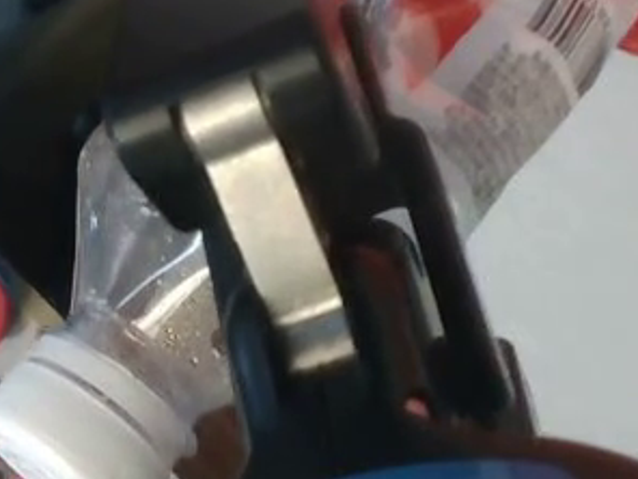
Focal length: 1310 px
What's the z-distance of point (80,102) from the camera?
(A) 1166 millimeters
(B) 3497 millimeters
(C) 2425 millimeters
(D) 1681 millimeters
D

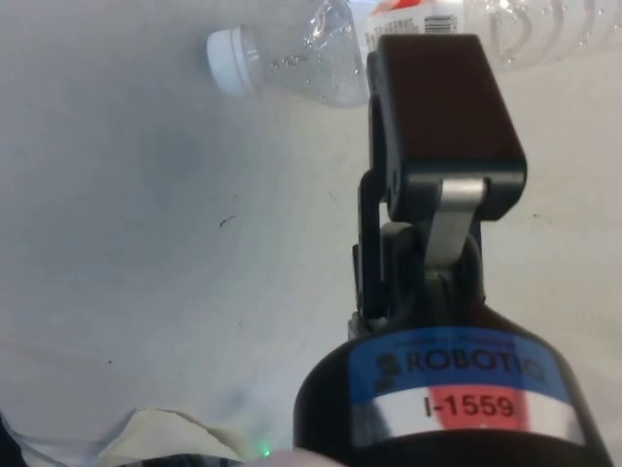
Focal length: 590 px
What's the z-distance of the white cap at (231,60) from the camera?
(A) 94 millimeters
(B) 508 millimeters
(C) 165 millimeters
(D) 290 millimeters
D

